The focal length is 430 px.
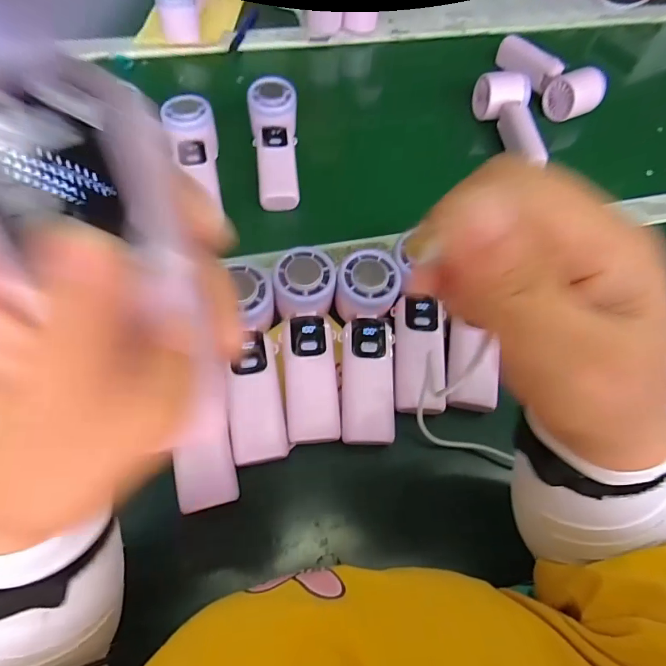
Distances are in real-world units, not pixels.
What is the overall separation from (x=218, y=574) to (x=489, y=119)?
0.606 meters

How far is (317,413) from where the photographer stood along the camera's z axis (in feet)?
1.142

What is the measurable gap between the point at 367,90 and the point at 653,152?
0.902 m

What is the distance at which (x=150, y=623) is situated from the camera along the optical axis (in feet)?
0.919

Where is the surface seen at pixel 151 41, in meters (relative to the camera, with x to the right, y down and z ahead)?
(-0.275, -0.441, 0.650)

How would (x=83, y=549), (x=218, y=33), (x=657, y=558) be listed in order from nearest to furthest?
(x=83, y=549) < (x=657, y=558) < (x=218, y=33)

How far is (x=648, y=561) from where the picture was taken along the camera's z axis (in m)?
0.210

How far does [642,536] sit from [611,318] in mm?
171

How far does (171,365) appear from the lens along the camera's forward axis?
101 mm

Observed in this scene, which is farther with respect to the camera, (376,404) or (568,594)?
(376,404)

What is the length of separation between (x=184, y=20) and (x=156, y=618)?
727 millimetres

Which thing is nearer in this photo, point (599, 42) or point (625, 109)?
point (599, 42)

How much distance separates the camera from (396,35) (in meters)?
0.691

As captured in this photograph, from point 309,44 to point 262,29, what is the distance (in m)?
0.076

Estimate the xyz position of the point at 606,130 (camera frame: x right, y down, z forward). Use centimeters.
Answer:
(81.5, -60.4, 128.0)

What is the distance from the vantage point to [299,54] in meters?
0.706

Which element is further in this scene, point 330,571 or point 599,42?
point 599,42

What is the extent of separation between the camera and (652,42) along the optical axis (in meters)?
0.892

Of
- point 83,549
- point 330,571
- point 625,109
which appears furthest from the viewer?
point 625,109

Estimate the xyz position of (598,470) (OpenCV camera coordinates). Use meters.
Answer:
(0.109, 0.056, 0.176)

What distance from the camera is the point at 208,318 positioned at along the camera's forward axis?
12.3 cm

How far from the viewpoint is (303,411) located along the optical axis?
0.349m

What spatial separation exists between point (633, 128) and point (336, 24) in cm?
101.4
